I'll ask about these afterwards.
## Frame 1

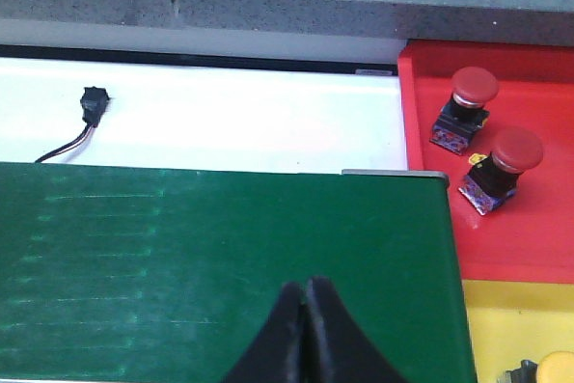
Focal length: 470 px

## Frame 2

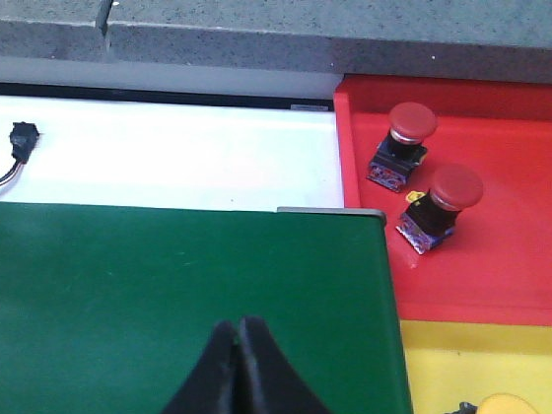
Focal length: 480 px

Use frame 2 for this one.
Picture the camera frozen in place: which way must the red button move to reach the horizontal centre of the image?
left
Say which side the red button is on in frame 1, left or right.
right
